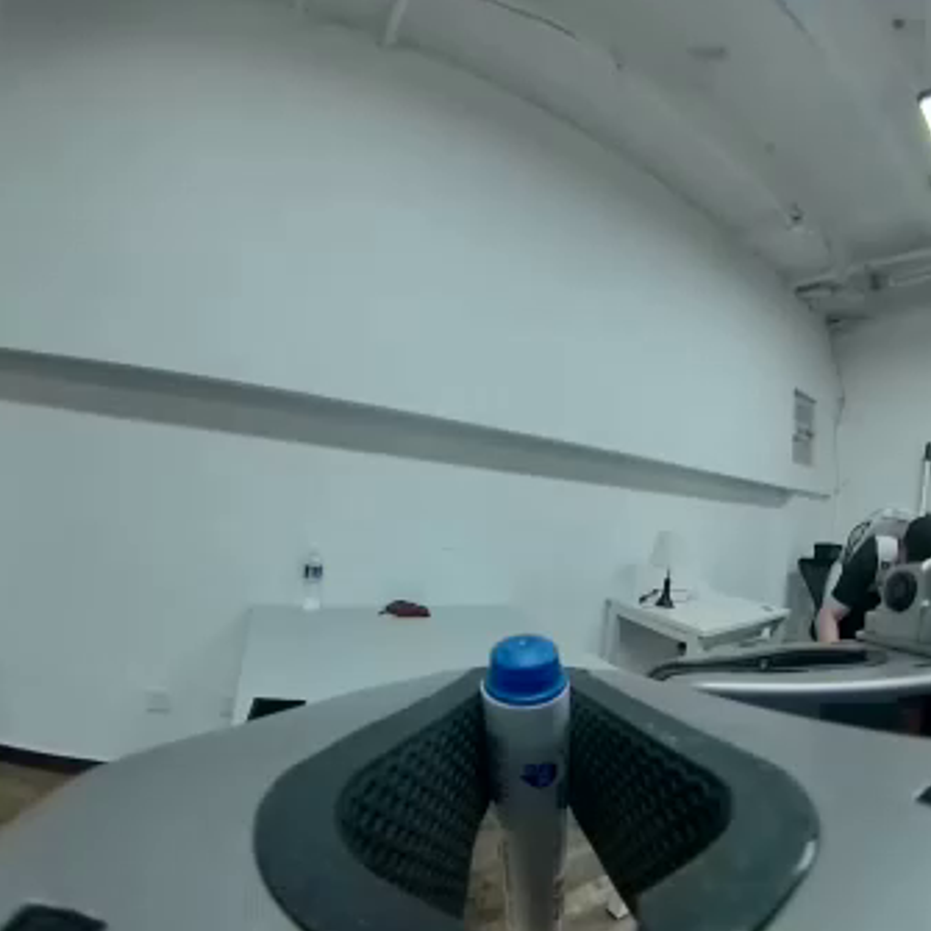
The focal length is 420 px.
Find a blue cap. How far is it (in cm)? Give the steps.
Pixel: (523, 676)
Edge pixels: (487, 669), (562, 669)
Apparent size = 562 - 487 = 75 px
Actual size ≈ 1.7 cm
Depth = focal length × actual size / apparent size = 420 × 1.7 / 75 = 9.5 cm
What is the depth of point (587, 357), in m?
1.556
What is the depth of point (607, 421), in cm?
160.4
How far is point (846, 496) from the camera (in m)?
2.726
